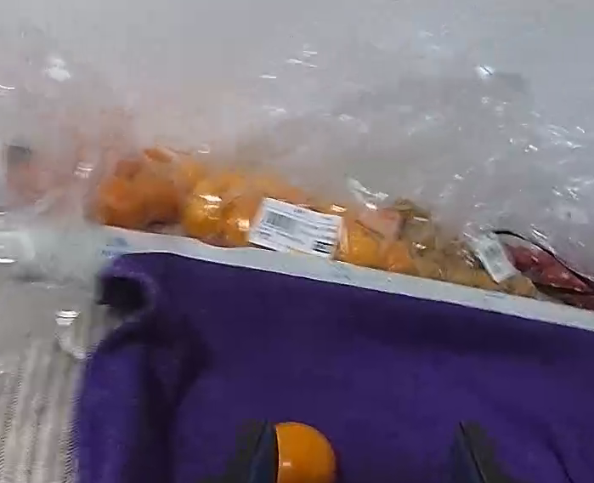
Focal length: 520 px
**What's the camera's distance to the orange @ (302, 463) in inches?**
7.3 in from the camera.

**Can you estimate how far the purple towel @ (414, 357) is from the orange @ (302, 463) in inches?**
Just about 5.2 in.

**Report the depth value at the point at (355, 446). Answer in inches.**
Maybe 9.1 in.

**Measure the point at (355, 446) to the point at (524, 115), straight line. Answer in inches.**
Straight line: 13.7 in.

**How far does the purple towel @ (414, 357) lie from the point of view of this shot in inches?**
Somewhere near 11.7 in.

